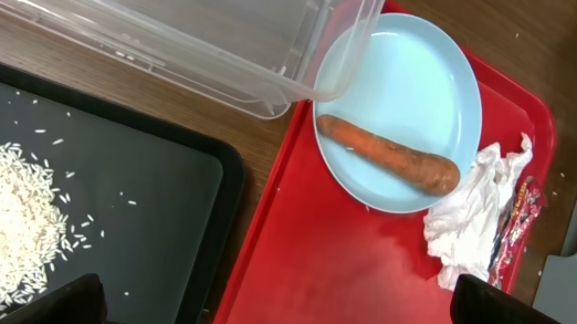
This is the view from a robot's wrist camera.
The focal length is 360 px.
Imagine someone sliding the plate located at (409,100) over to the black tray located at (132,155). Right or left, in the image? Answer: Left
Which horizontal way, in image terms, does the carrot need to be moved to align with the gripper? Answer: Left
